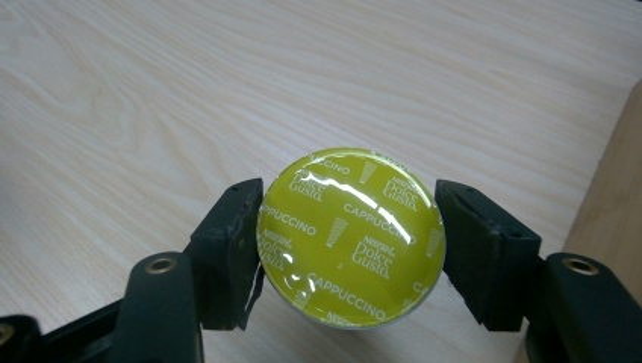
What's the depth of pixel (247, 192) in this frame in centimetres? 8.5 cm.
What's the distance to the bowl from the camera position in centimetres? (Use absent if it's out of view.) absent
